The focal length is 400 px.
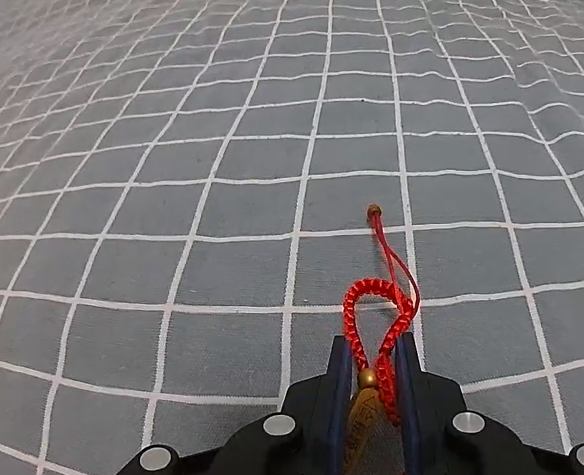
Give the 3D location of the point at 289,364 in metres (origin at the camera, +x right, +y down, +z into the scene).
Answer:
(-0.002, 0.045, 0.139)

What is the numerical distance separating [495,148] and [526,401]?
14.9 centimetres

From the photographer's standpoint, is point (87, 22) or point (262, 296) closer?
point (262, 296)

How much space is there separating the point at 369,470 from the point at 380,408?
0.024 meters

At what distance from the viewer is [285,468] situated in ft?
0.212

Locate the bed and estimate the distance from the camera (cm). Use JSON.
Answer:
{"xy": [179, 120], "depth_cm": 25.3}

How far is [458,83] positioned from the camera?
25.8cm

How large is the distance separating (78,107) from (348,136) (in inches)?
9.14

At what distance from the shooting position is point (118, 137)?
0.819 ft

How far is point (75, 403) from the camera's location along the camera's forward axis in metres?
0.135

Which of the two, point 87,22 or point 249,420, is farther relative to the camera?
point 87,22

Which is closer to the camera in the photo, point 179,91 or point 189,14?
point 179,91

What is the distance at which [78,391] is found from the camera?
5.43 inches

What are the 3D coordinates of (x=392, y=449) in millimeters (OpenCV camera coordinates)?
(30, 69, 113)

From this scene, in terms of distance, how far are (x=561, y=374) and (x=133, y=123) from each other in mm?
285

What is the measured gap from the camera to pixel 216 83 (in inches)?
11.07

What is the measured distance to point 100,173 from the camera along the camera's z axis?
0.227 metres

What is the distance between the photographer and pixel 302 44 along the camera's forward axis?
1.017ft
